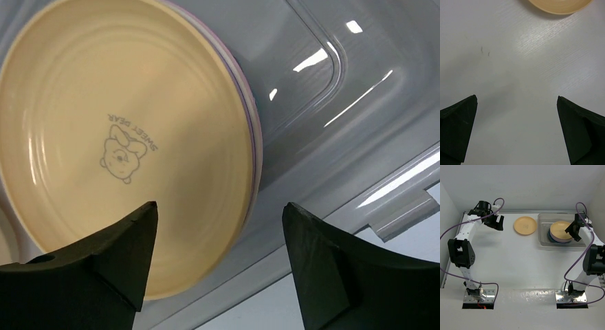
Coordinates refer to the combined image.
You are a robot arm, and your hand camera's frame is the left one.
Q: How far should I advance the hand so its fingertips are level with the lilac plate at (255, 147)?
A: I'd say 0.029 meters.
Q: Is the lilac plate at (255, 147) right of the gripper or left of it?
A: For the lilac plate at (255, 147), it's right.
